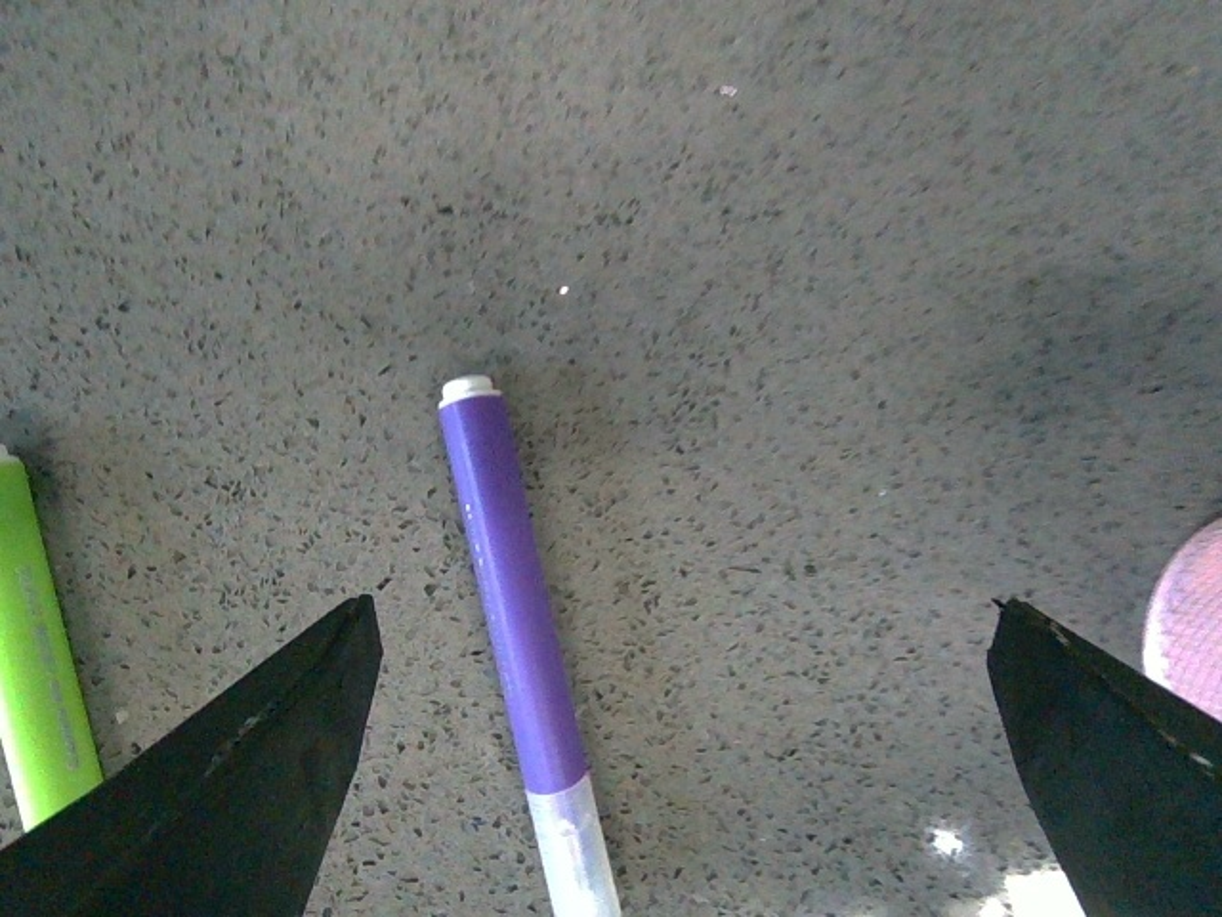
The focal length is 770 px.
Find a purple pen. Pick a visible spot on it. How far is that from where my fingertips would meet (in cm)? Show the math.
Where the fingertips would meet: pixel (678, 630), depth ~ 10.2 cm
Purple pen: pixel (472, 411), depth ~ 17.6 cm
Forward = object depth - fingertip depth = 17.6 - 10.2 = 7.4 cm
Right of the fingertips ~ -4.1 cm
Down from the fingertips ~ -3.5 cm
Distance = sqrt(forward**2 + right**2 + down**2) = sqrt(7.4**2 + (-4.1)**2 + (-3.5)**2) = 9.2 cm
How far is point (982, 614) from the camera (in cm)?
19.9
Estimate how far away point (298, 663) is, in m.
0.082
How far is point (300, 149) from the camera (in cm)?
19.1
